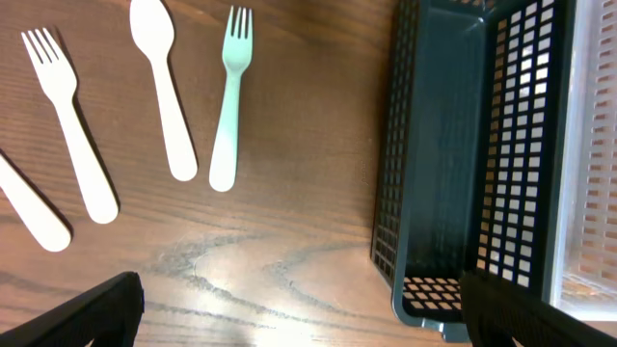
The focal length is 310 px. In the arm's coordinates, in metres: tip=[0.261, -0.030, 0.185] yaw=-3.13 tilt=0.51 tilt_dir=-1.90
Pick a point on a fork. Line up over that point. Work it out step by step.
Fork: at (54, 71)
Going straight down, the gripper lands at: (270, 214)
Error right in the image ≈ -0.180 m
Error up in the image ≈ 0.118 m
Image right, in the arm's axes = (cos(yaw), sin(yaw)) = (cos(-3.13), sin(-3.13)) = (-1.000, -0.012)
Image up, in the arm's axes = (-sin(yaw), cos(yaw)) = (0.012, -1.000)
Move = error right × image right + error up × image up = -0.180 × (-1.000, -0.012) + 0.118 × (0.012, -1.000) = (0.181, -0.116) m
Target = tip + move = (0.261, -0.030) + (0.181, -0.116) = (0.442, -0.146) m
Length of the move = √(0.181² + (-0.116)²) = 0.215 m
Lined up already (within 0.02 m)? 0.215 ≥ 0.02, so no
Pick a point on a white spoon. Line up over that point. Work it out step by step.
White spoon: at (50, 231)
Going straight down, the gripper lands at: (270, 214)
Error right in the image ≈ -0.182 m
Error up in the image ≈ -0.014 m
Image right, in the arm's axes = (cos(yaw), sin(yaw)) = (cos(-3.13), sin(-3.13)) = (-1.000, -0.012)
Image up, in the arm's axes = (-sin(yaw), cos(yaw)) = (0.012, -1.000)
Move = error right × image right + error up × image up = -0.182 × (-1.000, -0.012) + (-0.014) × (0.012, -1.000) = (0.182, 0.016) m
Target = tip + move = (0.261, -0.030) + (0.182, 0.016) = (0.443, -0.014) m
Length of the move = √(0.182² + 0.016²) = 0.183 m
Lined up already (within 0.02 m)? 0.183 ≥ 0.02, so no
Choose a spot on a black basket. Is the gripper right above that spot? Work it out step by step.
Black basket: at (469, 164)
Going straight down, the gripper lands at: (270, 214)
Error right in the image ≈ 0.201 m
Error up in the image ≈ 0.051 m
Image right, in the arm's axes = (cos(yaw), sin(yaw)) = (cos(-3.13), sin(-3.13)) = (-1.000, -0.012)
Image up, in the arm's axes = (-sin(yaw), cos(yaw)) = (0.012, -1.000)
Move = error right × image right + error up × image up = 0.201 × (-1.000, -0.012) + 0.051 × (0.012, -1.000) = (-0.200, -0.053) m
Target = tip + move = (0.261, -0.030) + (-0.200, -0.053) = (0.061, -0.083) m
Length of the move = √((-0.200)² + (-0.053)²) = 0.207 m
Lined up (within 0.02 m)? 0.207 ≥ 0.02, so no
